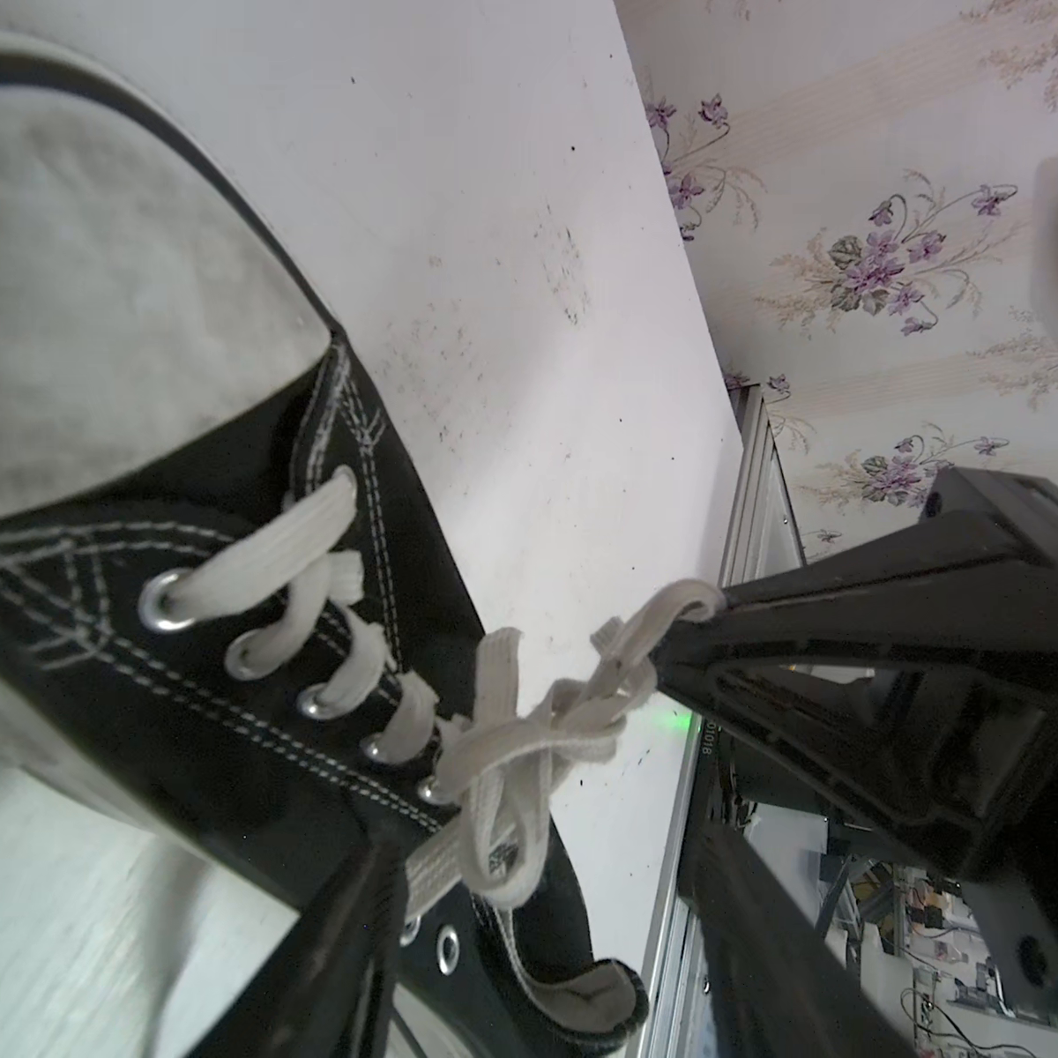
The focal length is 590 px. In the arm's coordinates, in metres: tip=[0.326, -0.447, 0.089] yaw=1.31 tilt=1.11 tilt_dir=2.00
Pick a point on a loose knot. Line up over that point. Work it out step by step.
Loose knot: at (526, 741)
Where the gripper would land: (457, 831)
Error right in the picture ≈ 0.008 m
Error up in the picture ≈ 0.013 m
Picture right, in the arm's axes = (cos(yaw), sin(yaw)) = (cos(1.31), sin(1.31)) = (0.258, 0.966)
Picture up, in the arm's axes = (-sin(yaw), cos(yaw)) = (-0.966, 0.258)
Move = error right × picture right + error up × picture up = 0.008 × (0.258, 0.966) + 0.013 × (-0.966, 0.258) = (-0.010, 0.011) m
Target = tip + move = (0.326, -0.447) + (-0.010, 0.011) = (0.316, -0.436) m
Distance to move = √((-0.010)² + 0.011²) = 0.015 m
Lined up already (within 0.02 m)? 0.015 < 0.02, so yes
